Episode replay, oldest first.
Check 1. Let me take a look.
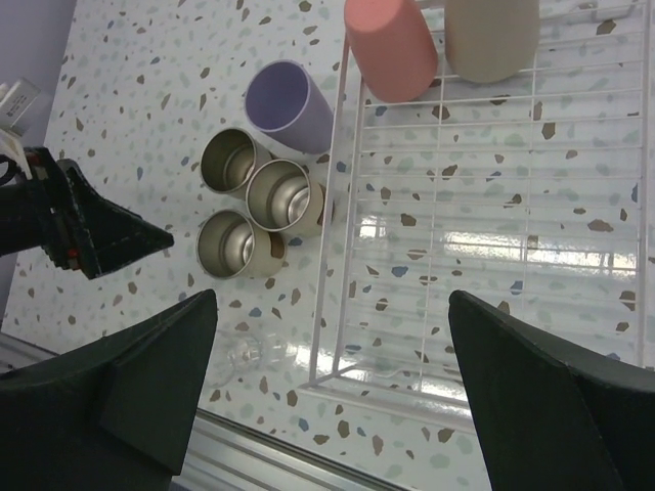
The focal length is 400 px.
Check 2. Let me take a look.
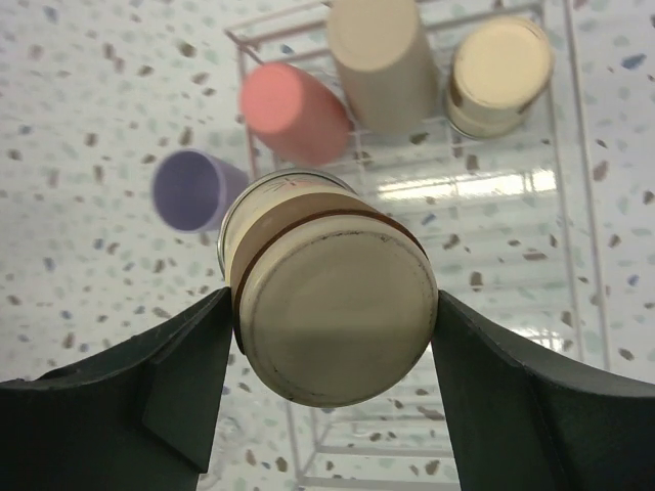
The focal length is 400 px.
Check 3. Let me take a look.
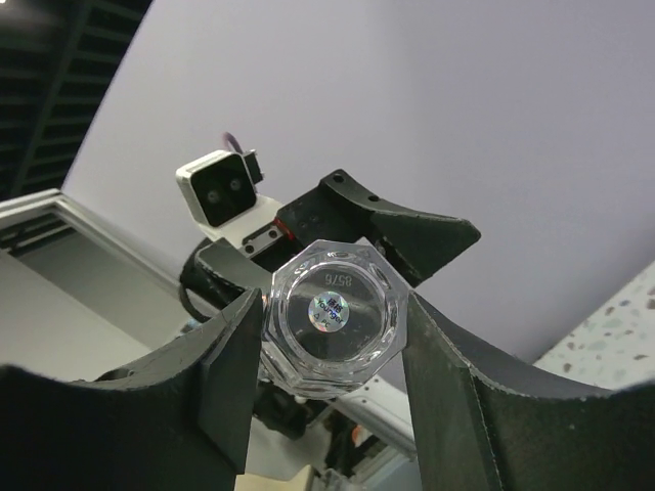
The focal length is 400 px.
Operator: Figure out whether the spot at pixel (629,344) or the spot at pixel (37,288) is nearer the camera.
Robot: the spot at pixel (629,344)
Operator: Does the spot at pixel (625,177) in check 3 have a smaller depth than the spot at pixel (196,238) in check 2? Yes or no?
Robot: no
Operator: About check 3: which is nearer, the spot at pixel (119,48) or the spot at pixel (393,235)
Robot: the spot at pixel (393,235)
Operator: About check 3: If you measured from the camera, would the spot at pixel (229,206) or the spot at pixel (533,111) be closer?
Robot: the spot at pixel (229,206)
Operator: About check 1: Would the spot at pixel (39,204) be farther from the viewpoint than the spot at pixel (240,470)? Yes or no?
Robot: no
